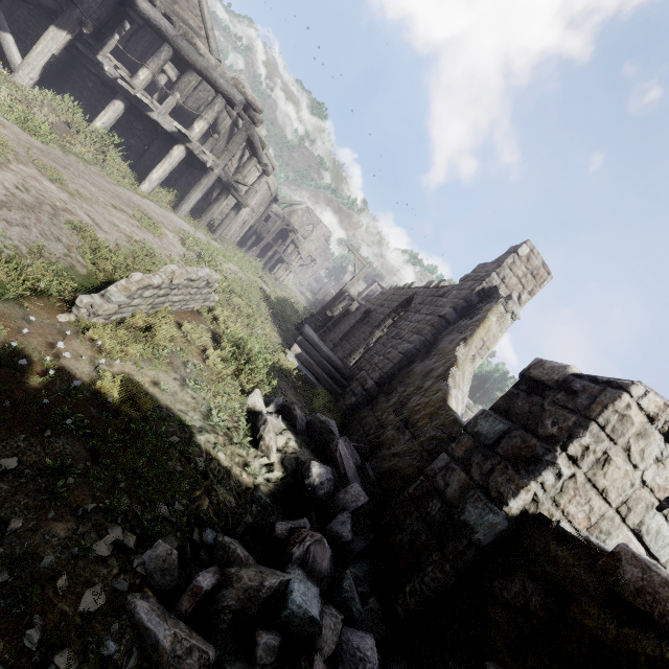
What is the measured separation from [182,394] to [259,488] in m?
1.61

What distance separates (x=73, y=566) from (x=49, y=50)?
1332 cm

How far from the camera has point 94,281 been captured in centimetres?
464

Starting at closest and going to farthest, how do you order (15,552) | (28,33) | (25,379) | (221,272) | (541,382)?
(15,552) → (25,379) → (541,382) → (221,272) → (28,33)

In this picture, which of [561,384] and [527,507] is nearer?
[527,507]

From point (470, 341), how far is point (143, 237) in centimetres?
767

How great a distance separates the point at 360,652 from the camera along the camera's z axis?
2756 millimetres

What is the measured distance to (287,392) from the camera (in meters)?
7.81

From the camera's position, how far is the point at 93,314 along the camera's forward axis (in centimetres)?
395

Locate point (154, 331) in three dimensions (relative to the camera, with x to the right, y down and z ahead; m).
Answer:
(-2.66, -0.04, 4.94)

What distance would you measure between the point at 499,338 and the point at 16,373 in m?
8.32

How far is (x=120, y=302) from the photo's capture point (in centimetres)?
411

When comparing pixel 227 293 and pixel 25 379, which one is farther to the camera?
pixel 227 293

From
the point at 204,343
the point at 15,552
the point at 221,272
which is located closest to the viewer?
the point at 15,552

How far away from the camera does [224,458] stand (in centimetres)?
417

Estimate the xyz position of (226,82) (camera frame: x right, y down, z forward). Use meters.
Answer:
(-3.75, -8.75, 11.59)

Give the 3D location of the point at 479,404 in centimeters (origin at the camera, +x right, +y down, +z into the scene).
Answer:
(1666, 800, 3850)

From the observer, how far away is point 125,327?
458 cm

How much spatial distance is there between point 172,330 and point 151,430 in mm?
2084

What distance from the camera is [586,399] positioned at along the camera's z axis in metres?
3.64

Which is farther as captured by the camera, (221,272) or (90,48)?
(90,48)

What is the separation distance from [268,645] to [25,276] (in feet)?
13.9

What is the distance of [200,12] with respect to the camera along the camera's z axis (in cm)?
1342
